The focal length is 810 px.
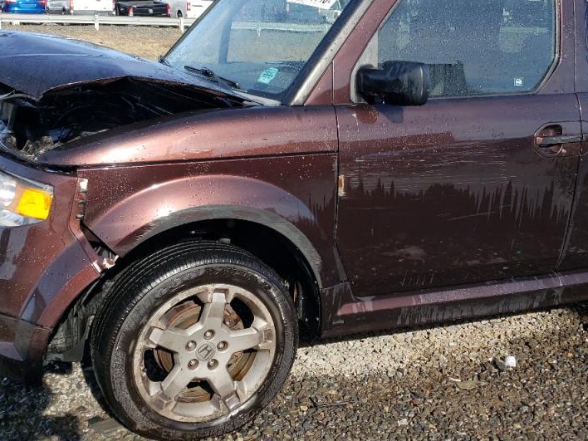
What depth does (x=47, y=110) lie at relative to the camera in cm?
352

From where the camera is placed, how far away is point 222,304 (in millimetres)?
3316

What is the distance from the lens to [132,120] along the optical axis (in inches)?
133

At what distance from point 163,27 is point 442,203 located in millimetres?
28477

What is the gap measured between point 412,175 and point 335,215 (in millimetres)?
390

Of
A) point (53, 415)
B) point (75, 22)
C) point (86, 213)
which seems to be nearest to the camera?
point (86, 213)

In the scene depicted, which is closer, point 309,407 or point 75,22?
point 309,407

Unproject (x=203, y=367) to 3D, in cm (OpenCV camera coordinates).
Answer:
(-37, 61, 336)

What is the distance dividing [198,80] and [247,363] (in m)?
1.32

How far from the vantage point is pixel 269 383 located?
3.48m

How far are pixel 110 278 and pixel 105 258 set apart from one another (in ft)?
0.93

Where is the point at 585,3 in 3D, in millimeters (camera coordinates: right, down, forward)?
(1429, -1064, 3868)

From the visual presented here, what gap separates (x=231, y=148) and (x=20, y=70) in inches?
35.9

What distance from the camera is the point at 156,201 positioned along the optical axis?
3.13 m

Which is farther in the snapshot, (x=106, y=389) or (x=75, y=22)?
(x=75, y=22)

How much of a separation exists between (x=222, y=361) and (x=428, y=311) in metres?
1.01

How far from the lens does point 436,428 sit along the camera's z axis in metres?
3.55

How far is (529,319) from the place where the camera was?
188 inches

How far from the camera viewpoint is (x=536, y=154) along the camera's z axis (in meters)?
3.69

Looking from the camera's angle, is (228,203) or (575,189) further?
(575,189)

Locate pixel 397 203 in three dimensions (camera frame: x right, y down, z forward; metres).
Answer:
(0.45, -0.07, 3.50)

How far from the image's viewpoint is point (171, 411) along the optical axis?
132 inches

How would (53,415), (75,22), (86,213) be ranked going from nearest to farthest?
(86,213), (53,415), (75,22)
